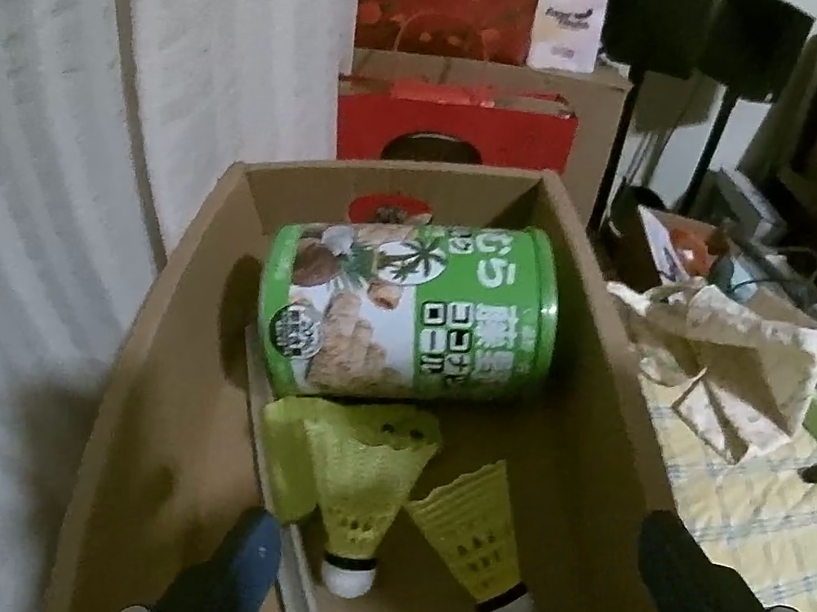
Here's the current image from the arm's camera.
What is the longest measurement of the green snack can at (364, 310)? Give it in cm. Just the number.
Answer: 14.3
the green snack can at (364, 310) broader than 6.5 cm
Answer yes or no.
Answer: Yes.
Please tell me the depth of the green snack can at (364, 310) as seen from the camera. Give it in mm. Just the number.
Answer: 230
